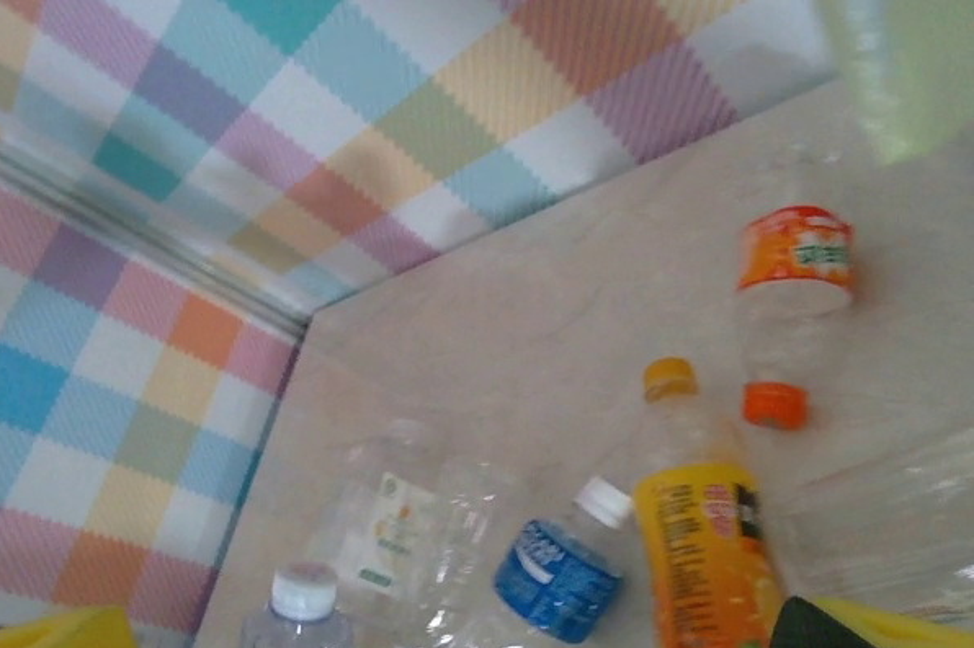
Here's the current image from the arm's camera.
Prompt: Were this image turned on its side counterclockwise, would the orange juice bottle seen at [718, 599] be shown above or below the white cap seen at [304, 586]?
[A] above
[B] below
Response: A

Prompt: If this photo were flipped top-to-bottom, would the orange juice bottle seen at [718, 599] be to the left or right of the white cap seen at [304, 586]?
[A] left
[B] right
Response: B

